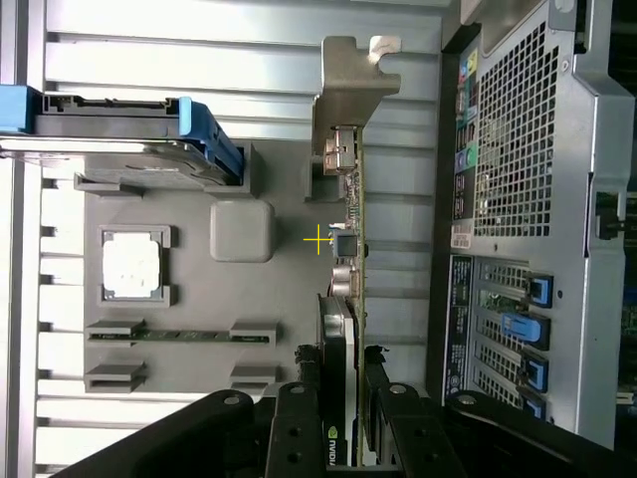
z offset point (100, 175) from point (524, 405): 0.04 meters
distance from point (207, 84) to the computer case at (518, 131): 0.24 meters
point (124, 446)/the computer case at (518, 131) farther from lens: The computer case at (518, 131)
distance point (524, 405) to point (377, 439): 0.13 meters
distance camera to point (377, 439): 0.11 meters
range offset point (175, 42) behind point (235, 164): 0.06 meters
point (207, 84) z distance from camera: 0.32 meters
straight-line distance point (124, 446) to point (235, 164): 0.20 meters
